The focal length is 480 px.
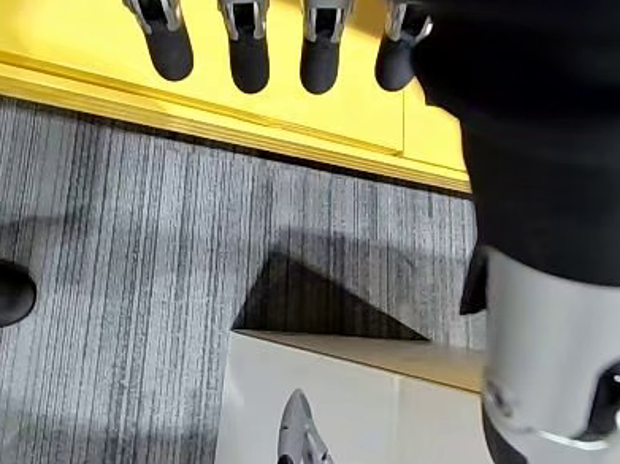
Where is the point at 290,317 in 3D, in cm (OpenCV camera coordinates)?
(-2.9, 12.5, 71.4)

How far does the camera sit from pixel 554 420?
4.48 inches

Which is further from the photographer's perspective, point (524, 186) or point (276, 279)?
point (276, 279)

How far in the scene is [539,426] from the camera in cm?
11.7

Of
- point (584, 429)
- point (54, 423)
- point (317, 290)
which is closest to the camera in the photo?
point (584, 429)

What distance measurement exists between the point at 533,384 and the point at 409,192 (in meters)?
0.762

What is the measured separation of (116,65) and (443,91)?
0.363 meters

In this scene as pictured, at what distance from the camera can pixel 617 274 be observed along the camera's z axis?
83mm

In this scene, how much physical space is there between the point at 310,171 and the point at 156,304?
0.308 meters

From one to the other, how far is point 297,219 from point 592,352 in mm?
648

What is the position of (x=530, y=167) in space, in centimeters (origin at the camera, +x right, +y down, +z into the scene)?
(3.4, -1.0, 7.3)

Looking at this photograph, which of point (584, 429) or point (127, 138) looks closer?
point (584, 429)

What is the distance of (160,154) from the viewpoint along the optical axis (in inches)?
25.87

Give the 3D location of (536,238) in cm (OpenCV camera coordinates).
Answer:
(4.0, 0.1, 8.6)

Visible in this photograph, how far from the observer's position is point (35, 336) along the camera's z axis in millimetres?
576

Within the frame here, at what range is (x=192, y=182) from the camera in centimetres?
67.3

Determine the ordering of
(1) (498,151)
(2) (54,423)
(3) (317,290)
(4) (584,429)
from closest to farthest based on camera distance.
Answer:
1. (1) (498,151)
2. (4) (584,429)
3. (2) (54,423)
4. (3) (317,290)

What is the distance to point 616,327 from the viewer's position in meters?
0.091

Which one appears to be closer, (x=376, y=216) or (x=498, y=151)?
(x=498, y=151)

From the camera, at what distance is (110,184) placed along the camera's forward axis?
622mm

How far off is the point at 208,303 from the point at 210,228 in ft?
0.338

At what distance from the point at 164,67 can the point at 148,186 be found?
0.520m

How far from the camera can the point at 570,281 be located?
0.089 metres
